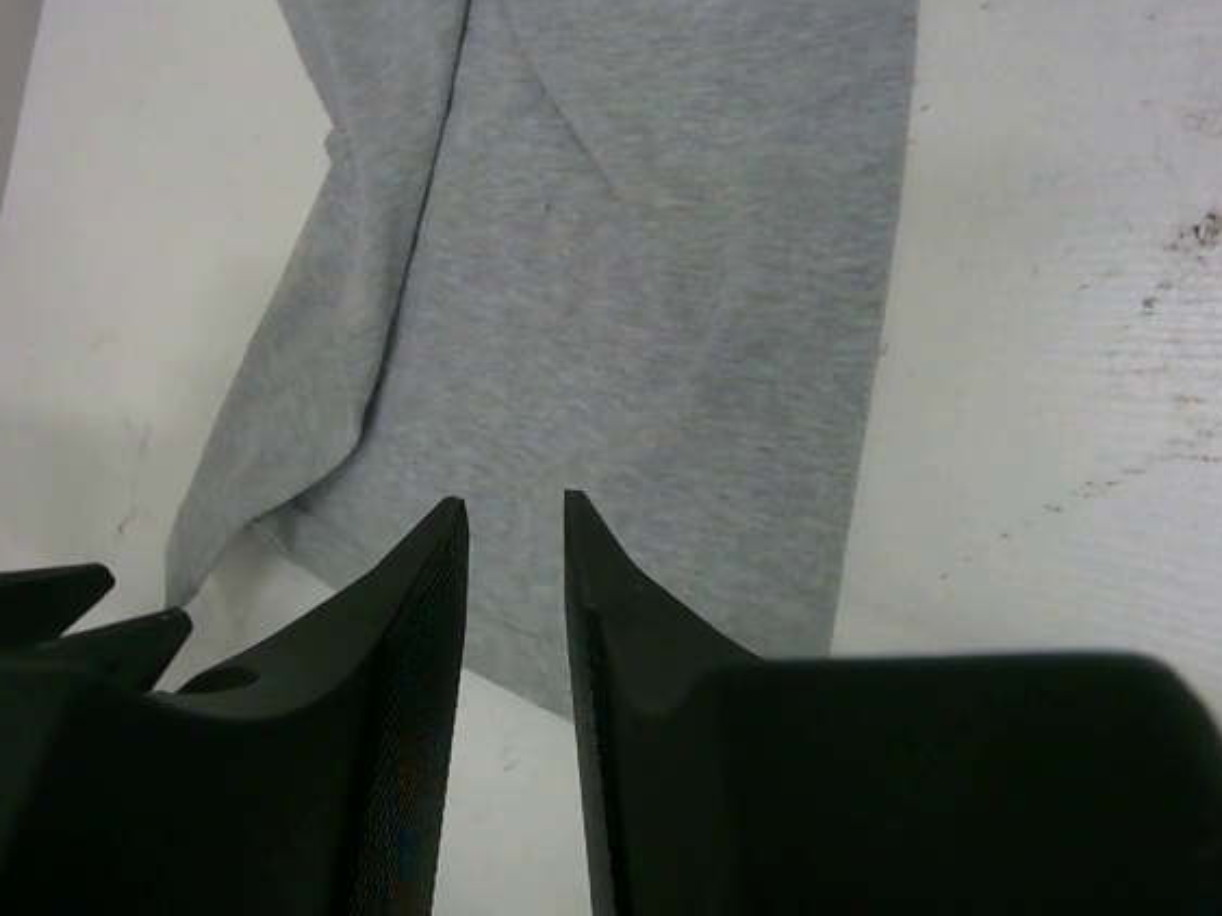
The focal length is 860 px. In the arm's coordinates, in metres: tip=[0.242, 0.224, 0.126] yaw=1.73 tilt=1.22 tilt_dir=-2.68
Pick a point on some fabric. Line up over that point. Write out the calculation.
Fabric: pixel (589, 265)
Going straight down, the gripper lands at: (775, 544)
Error right in the image ≈ -0.054 m
Error up in the image ≈ 0.094 m
Image right, in the arm's axes = (cos(yaw), sin(yaw)) = (cos(1.73), sin(1.73)) = (-0.159, 0.987)
Image up, in the arm's axes = (-sin(yaw), cos(yaw)) = (-0.987, -0.159)
Move = error right × image right + error up × image up = -0.054 × (-0.159, 0.987) + 0.094 × (-0.987, -0.159) = (-0.084, -0.068) m
New position = tip + move = (0.242, 0.224) + (-0.084, -0.068) = (0.158, 0.156) m
Distance to move = √((-0.084)² + (-0.068)²) = 0.108 m
Lined up before the move (within 0.02 m)? 0.108 ≥ 0.02, so no
